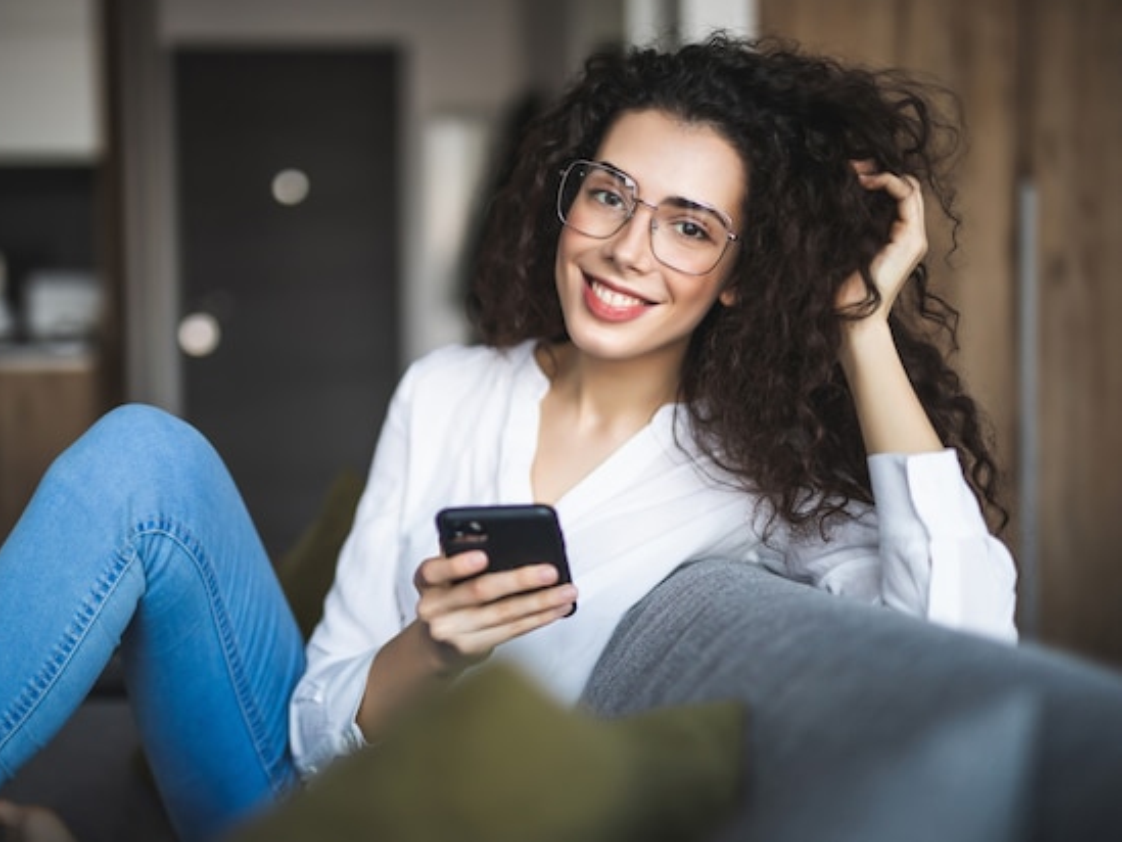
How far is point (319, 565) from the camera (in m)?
1.94
